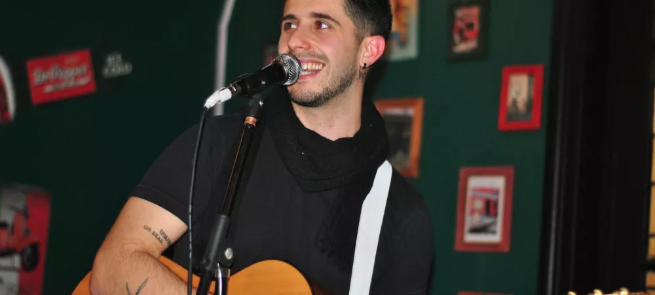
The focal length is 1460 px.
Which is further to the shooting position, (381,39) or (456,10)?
(456,10)

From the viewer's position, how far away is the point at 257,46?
7359 millimetres

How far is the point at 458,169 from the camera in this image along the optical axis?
611cm

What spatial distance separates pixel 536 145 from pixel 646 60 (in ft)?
1.77

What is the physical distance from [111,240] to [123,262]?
0.09m

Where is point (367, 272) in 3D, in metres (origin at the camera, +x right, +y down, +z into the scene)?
(0.12, 0.36, 4.20)

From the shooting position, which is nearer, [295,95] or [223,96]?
[223,96]

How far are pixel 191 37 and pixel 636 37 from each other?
2.20 metres

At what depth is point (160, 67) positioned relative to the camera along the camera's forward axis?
6.55 metres

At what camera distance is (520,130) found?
587 cm

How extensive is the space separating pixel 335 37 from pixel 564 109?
1.85 metres

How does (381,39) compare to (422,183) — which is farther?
(422,183)

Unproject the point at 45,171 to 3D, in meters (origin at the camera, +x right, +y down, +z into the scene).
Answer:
(-1.05, 0.09, 5.42)

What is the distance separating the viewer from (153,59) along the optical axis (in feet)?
21.2

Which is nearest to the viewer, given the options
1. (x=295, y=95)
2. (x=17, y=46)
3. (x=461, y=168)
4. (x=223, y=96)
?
(x=223, y=96)

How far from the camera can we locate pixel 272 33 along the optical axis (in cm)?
726

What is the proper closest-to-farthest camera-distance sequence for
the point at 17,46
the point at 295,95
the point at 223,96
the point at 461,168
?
the point at 223,96 → the point at 295,95 → the point at 17,46 → the point at 461,168

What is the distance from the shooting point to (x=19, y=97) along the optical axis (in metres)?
5.21

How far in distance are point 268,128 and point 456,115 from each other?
2090mm

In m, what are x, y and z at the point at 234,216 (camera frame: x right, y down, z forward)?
(-0.25, 0.19, 3.92)

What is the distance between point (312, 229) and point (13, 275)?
63.0 inches

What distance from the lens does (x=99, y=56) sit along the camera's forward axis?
230 inches

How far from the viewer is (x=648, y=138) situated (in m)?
5.74
